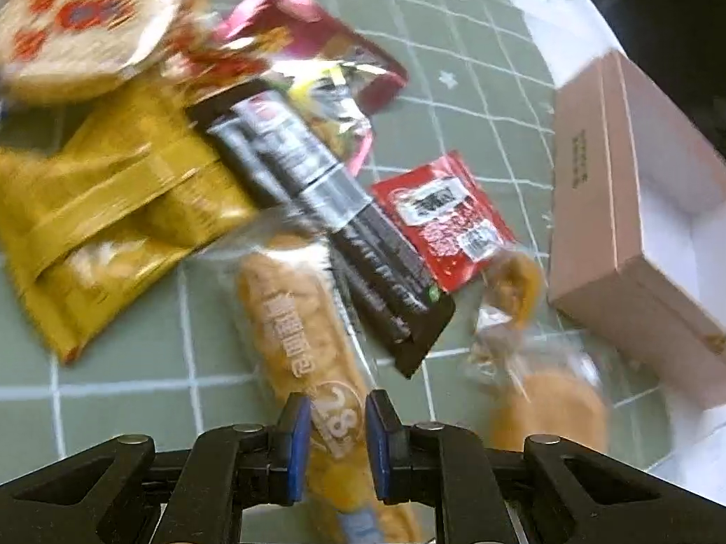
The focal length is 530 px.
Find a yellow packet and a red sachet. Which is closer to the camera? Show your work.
Yellow packet: pixel (108, 213), depth: about 16.1 cm
Red sachet: pixel (440, 217), depth: about 25.4 cm
Depths: 16.1 < 25.4
Answer: yellow packet
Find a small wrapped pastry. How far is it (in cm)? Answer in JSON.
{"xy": [514, 291], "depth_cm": 25.2}
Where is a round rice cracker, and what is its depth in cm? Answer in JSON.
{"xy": [80, 31], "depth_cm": 16.5}
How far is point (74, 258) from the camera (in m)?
0.158
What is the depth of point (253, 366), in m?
0.193
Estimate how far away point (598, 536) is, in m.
0.060
